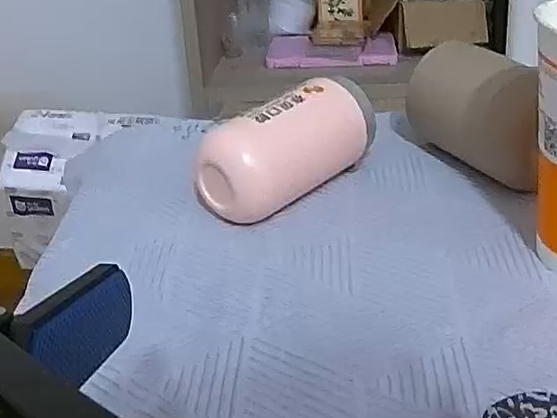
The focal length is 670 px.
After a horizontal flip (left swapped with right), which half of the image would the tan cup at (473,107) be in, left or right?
Left.
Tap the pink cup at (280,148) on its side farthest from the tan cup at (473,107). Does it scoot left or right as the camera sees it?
Right.
